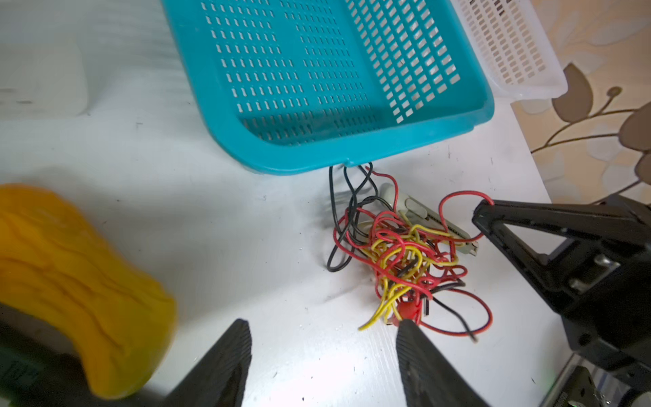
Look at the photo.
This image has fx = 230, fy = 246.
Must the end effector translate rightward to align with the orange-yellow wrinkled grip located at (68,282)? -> nope
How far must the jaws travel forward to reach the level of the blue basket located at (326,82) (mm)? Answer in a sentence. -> The remaining forward travel before the fingers are even with the blue basket located at (326,82) is 239 mm.
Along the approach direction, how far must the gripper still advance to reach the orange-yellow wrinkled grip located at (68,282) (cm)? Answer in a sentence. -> In the gripper's forward direction, the gap from the tips to the orange-yellow wrinkled grip located at (68,282) measures 2.1 cm.
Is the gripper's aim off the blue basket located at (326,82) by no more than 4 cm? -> nope
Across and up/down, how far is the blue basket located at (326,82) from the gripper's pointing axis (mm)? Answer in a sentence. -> The sideways and vertical offset from the gripper's axis to the blue basket located at (326,82) is 5 mm to the right and 86 mm up.
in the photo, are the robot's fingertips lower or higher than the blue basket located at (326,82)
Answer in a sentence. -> The robot's fingertips are lower in the photo.
